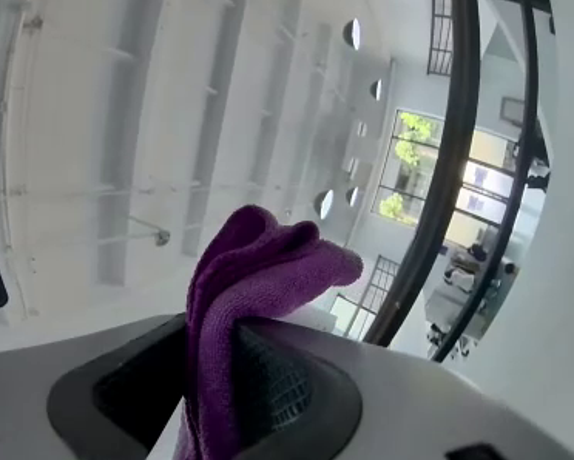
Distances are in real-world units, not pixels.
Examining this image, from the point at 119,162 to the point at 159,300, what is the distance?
6.773ft

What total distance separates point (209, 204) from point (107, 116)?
2332 mm

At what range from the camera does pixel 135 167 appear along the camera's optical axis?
228.2cm

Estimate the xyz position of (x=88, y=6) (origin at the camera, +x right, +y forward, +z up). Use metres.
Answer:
(-1.751, 1.114, 2.231)

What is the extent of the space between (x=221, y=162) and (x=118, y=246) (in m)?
2.265

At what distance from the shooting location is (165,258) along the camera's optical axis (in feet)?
11.763

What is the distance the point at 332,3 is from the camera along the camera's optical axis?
422.6 centimetres

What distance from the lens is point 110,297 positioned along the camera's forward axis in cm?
255.5

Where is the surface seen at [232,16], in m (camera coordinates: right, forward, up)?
(-0.639, 2.885, 3.496)

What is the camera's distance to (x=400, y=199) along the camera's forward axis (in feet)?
26.015

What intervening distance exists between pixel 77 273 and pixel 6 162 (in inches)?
64.76

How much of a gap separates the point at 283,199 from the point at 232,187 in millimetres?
1930

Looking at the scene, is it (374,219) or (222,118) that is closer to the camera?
(222,118)

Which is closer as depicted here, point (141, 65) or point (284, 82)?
point (141, 65)

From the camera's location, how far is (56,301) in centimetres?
187.1

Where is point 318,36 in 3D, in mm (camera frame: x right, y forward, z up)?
(1113, 4918, 4717)

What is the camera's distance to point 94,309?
226.9cm

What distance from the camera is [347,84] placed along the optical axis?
6.676 m

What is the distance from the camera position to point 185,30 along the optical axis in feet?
7.606

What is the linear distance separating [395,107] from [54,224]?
898.3cm

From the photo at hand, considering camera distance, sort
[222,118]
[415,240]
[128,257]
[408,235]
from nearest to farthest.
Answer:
1. [415,240]
2. [128,257]
3. [222,118]
4. [408,235]

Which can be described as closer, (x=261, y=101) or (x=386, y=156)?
(x=261, y=101)

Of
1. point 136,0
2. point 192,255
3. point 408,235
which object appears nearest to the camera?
point 136,0
